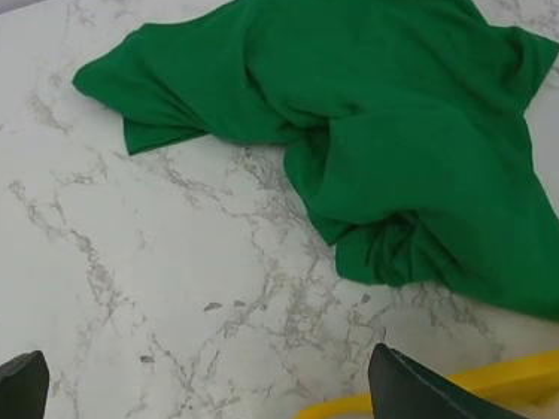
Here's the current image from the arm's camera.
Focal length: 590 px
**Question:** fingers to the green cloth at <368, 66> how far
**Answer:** Approximately 37.0 centimetres.

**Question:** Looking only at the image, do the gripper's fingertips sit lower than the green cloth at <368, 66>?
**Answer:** Yes.

